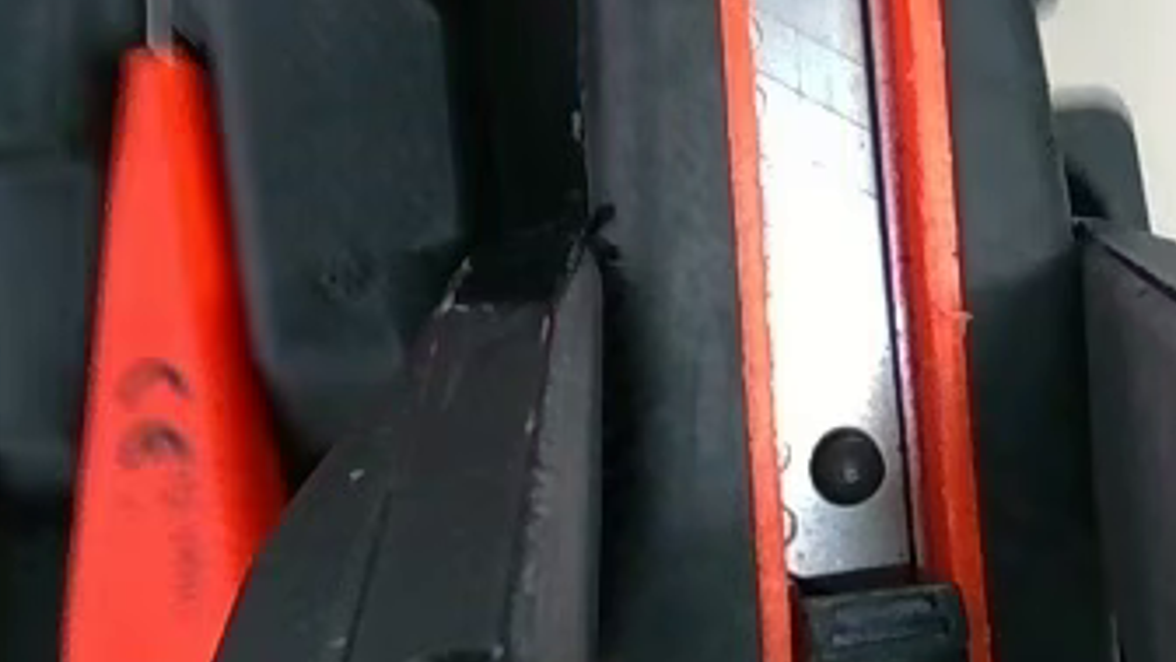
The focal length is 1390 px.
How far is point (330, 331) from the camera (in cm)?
10.8
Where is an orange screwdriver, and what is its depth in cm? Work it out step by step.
Location: (180, 488)
Endpoints: (85, 427), (270, 444)
Size in the image = sqrt((270 - 85)^2 + (444 - 427)^2) = 186 px
Real size ≈ 1.4 cm
Distance from the camera = focal length * real size / size in the image = 1390 * 1.4 / 186 = 10.5 cm
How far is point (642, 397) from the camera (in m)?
0.094
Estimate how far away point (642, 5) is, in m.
0.101
